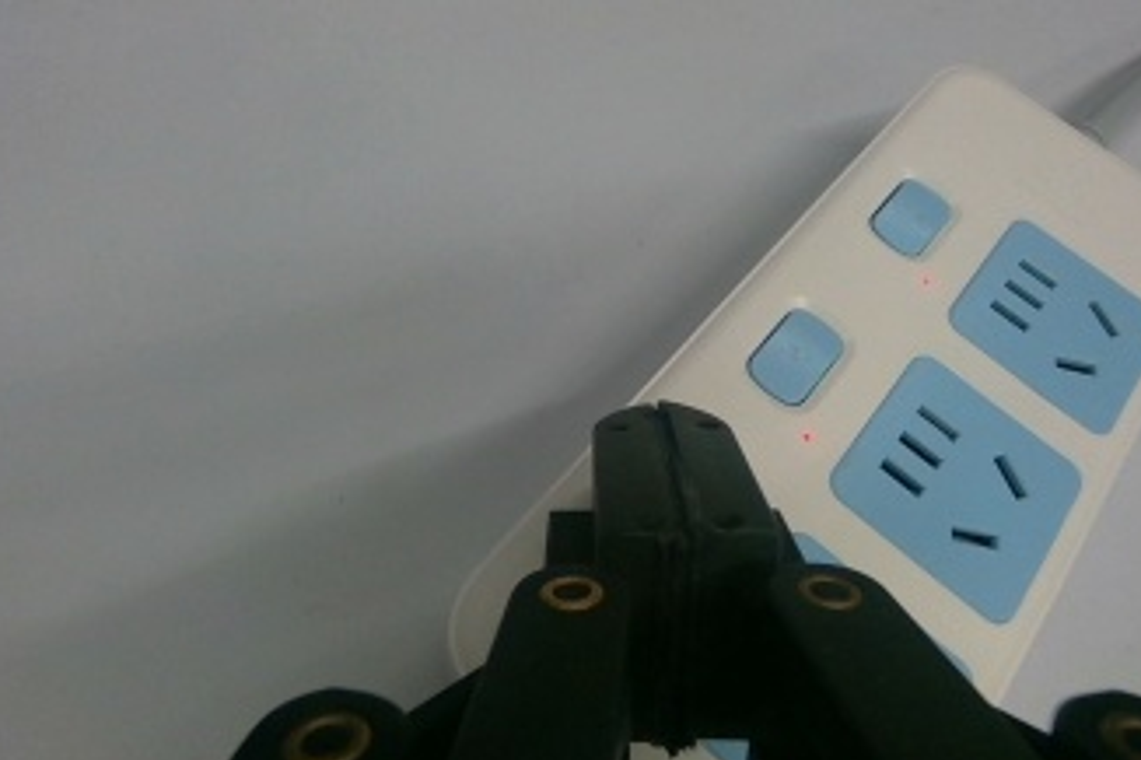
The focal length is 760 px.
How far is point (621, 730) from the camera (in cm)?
5.7
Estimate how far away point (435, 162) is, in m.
0.168
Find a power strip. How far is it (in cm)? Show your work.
Position in the image: (932, 358)
Edge pixels: (798, 225), (1115, 473)
Size in the image = √((1115 - 798)² + (473 - 225)²) = 402 px
True size ≈ 6.9 cm
Distance = focal length × true size / size in the image = 760 × 6.9 / 402 = 13.0 cm
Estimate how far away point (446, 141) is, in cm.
17.1
